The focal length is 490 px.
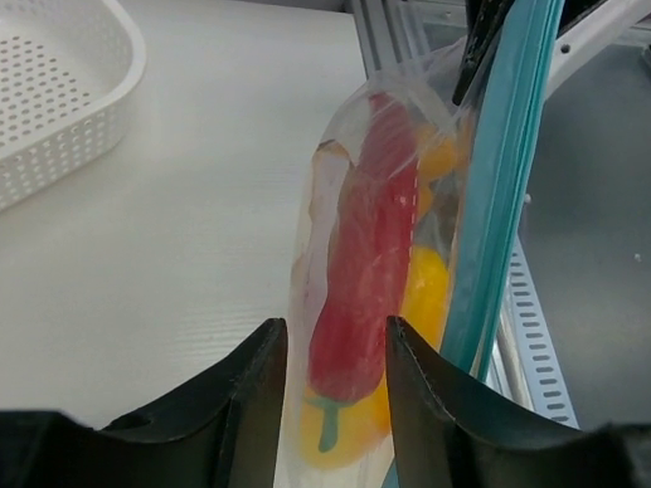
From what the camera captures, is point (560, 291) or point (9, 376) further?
point (560, 291)

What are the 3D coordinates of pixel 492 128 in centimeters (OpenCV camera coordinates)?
(4.0, -2.7, 11.7)

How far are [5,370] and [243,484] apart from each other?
349mm

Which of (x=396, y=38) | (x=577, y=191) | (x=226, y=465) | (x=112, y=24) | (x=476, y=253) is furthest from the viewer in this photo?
(x=396, y=38)

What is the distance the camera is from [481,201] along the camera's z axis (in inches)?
4.76

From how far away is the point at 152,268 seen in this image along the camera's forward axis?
0.41 metres

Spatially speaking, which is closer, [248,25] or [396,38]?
[248,25]

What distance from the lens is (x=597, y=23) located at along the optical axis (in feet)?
1.25

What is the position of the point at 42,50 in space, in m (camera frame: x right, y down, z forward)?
(-0.279, -0.190, 0.492)

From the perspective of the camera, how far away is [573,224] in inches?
20.85

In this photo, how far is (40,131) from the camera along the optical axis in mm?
353

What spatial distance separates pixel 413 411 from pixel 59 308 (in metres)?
0.36

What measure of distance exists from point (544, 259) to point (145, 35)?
1.580 feet

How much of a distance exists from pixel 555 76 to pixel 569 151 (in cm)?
22.6

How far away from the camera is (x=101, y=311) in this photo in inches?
15.15

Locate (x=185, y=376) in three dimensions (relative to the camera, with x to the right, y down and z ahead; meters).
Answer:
(-0.107, 0.102, 0.374)

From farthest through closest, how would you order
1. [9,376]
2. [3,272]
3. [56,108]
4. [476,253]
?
[56,108]
[3,272]
[9,376]
[476,253]

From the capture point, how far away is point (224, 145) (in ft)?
1.59

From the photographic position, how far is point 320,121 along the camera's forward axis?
52.8 centimetres

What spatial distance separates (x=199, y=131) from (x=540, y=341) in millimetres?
384

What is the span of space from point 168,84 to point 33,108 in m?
0.13

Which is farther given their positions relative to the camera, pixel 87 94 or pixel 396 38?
pixel 396 38

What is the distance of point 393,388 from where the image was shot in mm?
123
